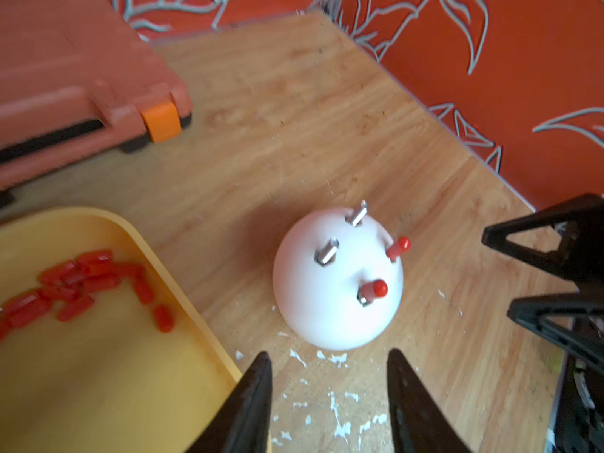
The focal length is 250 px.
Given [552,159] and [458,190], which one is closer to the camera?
[458,190]

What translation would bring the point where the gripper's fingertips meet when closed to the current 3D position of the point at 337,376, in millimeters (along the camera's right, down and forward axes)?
(28, 94, 163)

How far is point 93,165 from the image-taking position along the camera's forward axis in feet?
0.97

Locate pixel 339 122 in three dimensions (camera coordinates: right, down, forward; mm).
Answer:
(65, -165, 419)

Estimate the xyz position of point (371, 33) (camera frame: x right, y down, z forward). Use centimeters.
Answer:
(17.0, -43.8, 58.6)

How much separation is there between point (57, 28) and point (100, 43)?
41mm

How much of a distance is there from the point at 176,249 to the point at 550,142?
0.66 m

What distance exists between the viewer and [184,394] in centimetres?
22.9

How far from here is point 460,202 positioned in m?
0.41

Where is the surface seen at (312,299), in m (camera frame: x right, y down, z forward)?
(0.009, 0.051, 0.192)

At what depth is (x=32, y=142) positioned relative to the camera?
26.0 centimetres

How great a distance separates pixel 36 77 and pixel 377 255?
0.35 metres

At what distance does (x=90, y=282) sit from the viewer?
0.793 ft

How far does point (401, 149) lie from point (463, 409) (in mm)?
355

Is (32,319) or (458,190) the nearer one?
(32,319)

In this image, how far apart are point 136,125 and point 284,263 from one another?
0.21 metres

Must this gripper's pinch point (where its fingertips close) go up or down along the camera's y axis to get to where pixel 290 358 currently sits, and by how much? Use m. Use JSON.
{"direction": "down", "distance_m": 0.074}

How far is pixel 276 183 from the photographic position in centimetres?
34.0

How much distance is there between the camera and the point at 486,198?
42.7cm

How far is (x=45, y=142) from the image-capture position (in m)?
0.26

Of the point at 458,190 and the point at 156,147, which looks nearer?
the point at 156,147

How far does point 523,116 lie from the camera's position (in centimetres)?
45.4

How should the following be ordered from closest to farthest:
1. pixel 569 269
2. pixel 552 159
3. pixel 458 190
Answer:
pixel 569 269 < pixel 458 190 < pixel 552 159

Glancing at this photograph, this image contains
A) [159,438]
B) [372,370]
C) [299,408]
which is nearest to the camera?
[159,438]

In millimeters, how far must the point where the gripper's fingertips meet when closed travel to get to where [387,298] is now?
111

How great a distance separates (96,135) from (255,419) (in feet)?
0.97

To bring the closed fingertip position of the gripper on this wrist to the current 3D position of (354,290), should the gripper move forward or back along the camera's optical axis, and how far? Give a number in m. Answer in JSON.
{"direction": "forward", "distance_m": 0.088}
